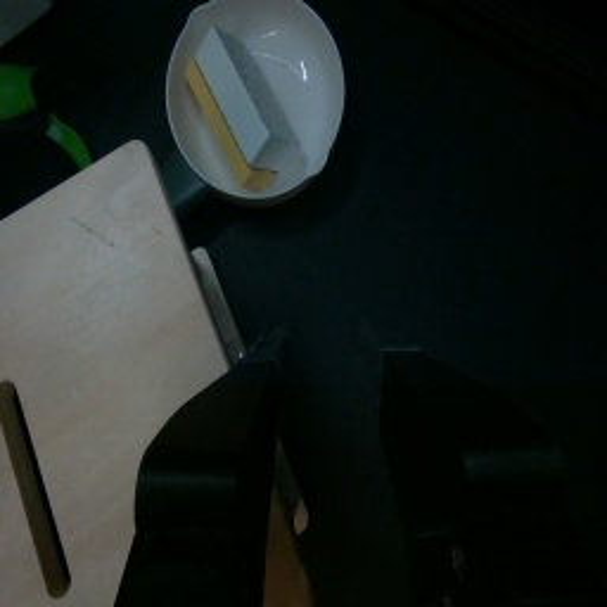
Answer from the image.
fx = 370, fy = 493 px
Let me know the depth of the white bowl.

Around 21.7cm.

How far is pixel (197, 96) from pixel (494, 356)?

Just about 21.9cm.

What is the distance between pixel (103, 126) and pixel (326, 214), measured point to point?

About 15.4cm.

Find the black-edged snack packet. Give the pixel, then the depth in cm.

No black-edged snack packet in view, so I can't say.

